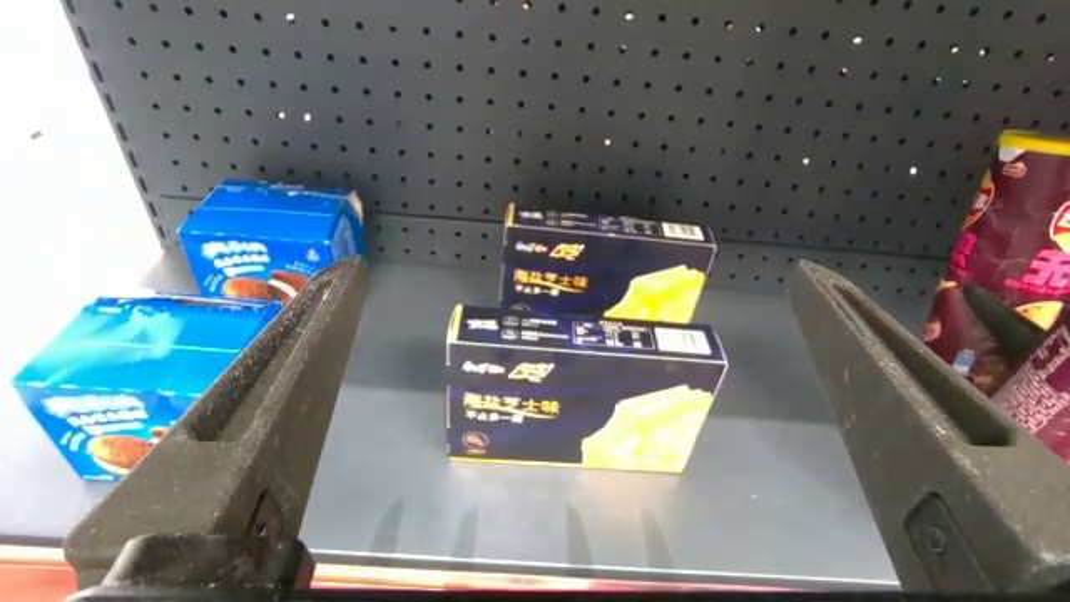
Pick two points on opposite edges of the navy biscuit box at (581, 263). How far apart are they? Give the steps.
Actual span ≈ 15.8 cm
Opposite edges: (503, 255), (706, 276)
Span in pixels = √((706 - 503)² + (276 - 255)²) = 204 px
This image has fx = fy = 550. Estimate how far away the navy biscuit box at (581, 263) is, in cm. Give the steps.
Depth = focal length × actual span / span in pixels = 550 × 15.8 / 204 = 42.6 cm
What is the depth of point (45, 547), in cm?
29.3
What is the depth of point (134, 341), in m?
0.30
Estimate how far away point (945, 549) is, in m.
0.07
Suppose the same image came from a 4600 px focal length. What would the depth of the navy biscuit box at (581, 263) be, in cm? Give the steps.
Depth = focal length × actual span / span in pixels = 4600 × 15.8 / 204 = 356.3 cm
